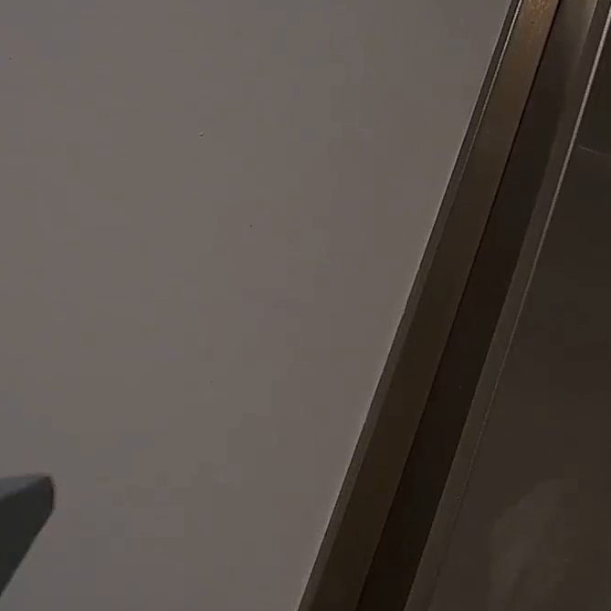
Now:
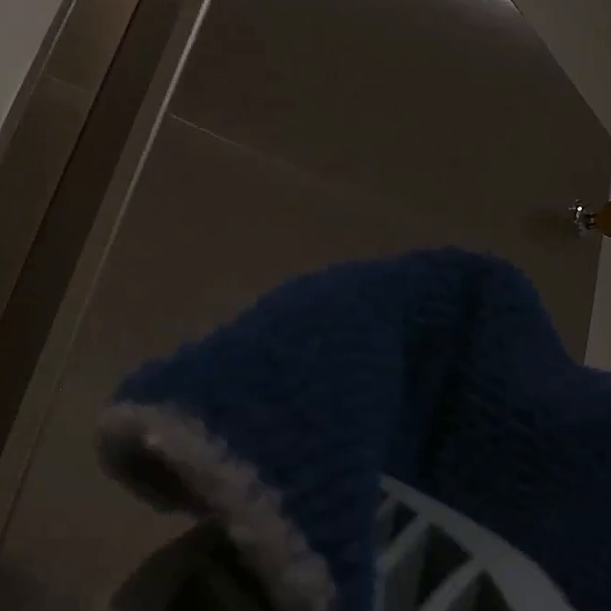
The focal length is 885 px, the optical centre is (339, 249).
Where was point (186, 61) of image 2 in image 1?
[583, 111]
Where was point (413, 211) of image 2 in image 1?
out of view
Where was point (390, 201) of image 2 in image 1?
out of view
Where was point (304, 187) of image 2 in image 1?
out of view
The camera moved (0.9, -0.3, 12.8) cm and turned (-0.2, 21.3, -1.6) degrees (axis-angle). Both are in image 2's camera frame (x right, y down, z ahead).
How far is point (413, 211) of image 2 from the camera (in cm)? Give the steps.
Match in image 1: out of view, so can't triangulate
Depth ≈ 36.5 cm
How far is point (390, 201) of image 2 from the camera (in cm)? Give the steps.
Match in image 1: out of view, so can't triangulate
Depth ≈ 35.3 cm
